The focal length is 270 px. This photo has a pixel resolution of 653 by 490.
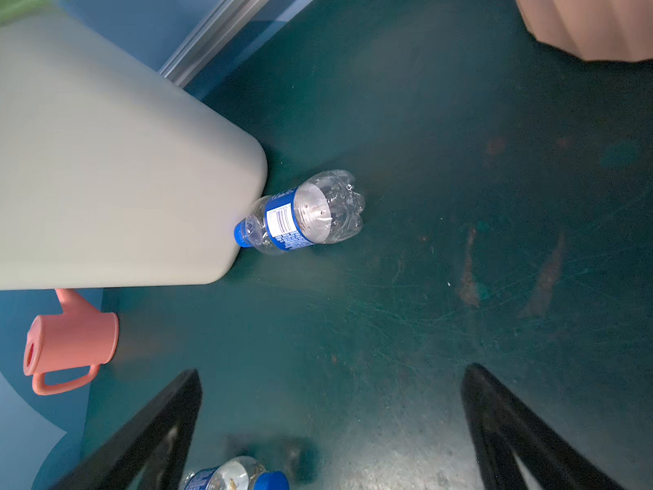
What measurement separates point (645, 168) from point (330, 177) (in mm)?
202

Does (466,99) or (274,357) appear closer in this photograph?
(466,99)

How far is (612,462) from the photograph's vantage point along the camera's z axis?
0.16 meters

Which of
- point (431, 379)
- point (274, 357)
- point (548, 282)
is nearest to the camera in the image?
point (548, 282)

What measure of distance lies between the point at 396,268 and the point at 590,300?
124 millimetres

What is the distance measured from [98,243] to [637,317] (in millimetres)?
384

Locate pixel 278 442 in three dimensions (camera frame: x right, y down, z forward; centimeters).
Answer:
(-5.0, 19.0, 29.6)

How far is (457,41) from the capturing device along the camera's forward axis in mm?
239

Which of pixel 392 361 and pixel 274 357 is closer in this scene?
pixel 392 361

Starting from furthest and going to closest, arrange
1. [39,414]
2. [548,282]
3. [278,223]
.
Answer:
[39,414] → [278,223] → [548,282]

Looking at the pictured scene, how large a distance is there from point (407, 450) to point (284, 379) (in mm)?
134

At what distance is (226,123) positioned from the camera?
306mm

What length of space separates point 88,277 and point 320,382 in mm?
234

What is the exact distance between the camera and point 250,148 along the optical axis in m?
0.33

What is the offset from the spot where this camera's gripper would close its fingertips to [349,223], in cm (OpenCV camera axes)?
(2.2, -6.3, 14.5)

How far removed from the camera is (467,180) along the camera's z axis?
8.69 inches

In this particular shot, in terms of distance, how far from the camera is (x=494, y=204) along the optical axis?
208 mm

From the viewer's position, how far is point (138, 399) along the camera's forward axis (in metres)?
0.48

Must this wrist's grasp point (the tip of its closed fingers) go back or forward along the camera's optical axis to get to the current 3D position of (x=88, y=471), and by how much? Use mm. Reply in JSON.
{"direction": "back", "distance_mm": 37}

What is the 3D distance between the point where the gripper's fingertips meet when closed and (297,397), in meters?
0.22

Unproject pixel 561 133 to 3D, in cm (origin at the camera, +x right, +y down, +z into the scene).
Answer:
(16.3, -7.3, 18.8)

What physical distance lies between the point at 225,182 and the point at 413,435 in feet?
0.92

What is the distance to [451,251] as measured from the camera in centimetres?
22.1

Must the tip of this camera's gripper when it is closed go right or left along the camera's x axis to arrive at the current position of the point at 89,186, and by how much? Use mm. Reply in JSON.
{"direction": "left", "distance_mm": 185}

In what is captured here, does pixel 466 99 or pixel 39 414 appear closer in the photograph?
pixel 466 99

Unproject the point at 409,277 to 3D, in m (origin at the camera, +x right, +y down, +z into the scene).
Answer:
(0.071, 0.025, 0.238)

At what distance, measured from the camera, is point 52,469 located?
59.5cm
